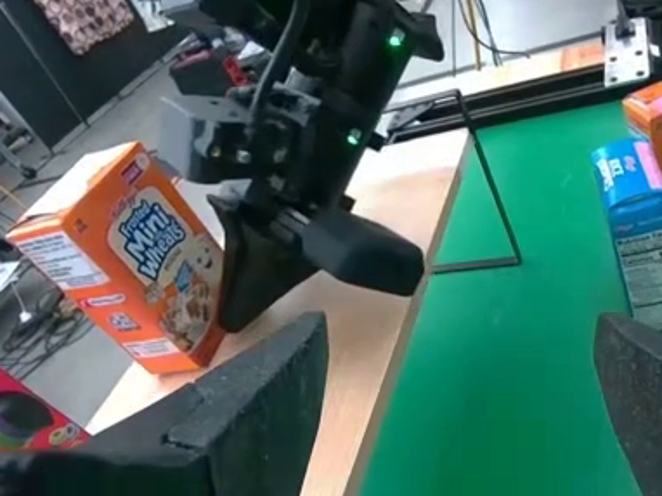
Based on the photo, is the orange box at (113, 233) too wide to grip with fingers that open to 0.2 metres?
No
To move the orange box at (113, 233) onto the spot where the blue cereal box at (636, 196) is, which way and how far in camera left/right, up/down and forward/back? [meters]
Right by 0.297 metres, up by 0.022 metres and forward by 0.031 metres
